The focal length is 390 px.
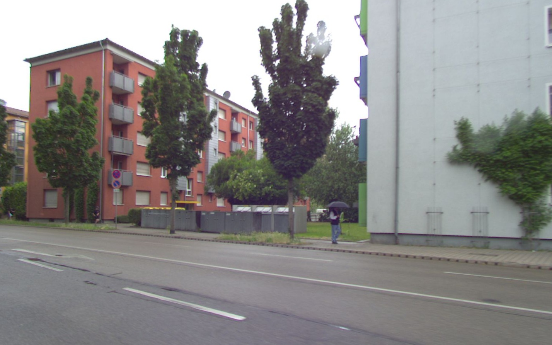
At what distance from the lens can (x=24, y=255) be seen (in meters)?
12.5

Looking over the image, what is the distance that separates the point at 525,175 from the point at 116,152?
29.6 m

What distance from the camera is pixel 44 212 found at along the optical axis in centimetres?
3495

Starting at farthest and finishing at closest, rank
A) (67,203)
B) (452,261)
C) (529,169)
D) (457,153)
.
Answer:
(67,203), (457,153), (529,169), (452,261)

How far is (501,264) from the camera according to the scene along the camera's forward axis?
10.9 m

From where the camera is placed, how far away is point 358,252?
13715 mm

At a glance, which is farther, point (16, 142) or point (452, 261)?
point (16, 142)

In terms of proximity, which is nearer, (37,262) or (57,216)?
(37,262)

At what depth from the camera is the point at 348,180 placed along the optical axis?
40.7 metres

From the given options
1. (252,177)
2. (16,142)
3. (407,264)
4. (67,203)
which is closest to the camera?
(407,264)

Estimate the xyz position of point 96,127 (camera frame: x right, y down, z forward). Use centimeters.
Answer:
(-1358, -331, 2898)

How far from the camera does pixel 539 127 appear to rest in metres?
14.0

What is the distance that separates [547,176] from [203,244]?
46.1ft

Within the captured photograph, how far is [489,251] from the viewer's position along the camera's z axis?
13550 mm

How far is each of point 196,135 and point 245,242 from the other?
324 inches

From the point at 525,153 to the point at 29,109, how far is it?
40.3m

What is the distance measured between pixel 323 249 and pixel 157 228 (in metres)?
14.0

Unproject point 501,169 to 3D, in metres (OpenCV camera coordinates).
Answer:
(8.22, -0.10, 14.40)

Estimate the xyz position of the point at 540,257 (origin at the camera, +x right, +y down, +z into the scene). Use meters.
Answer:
(8.11, 2.56, 11.96)

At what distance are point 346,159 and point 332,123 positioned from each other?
26610 millimetres

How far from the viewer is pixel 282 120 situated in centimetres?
1579

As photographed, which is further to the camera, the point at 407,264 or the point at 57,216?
the point at 57,216

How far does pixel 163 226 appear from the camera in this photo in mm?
24567
